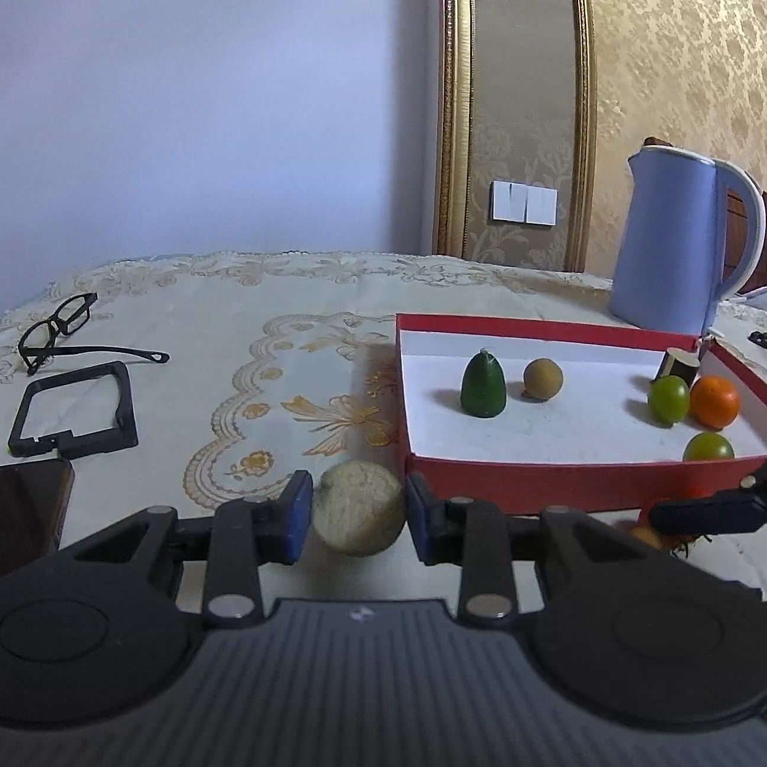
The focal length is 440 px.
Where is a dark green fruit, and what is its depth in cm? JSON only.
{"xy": [483, 397], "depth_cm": 26.7}
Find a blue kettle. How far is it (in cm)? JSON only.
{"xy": [669, 283], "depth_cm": 42.0}
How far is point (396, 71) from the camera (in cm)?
82.4
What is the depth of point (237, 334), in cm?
38.9
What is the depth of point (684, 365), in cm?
28.0
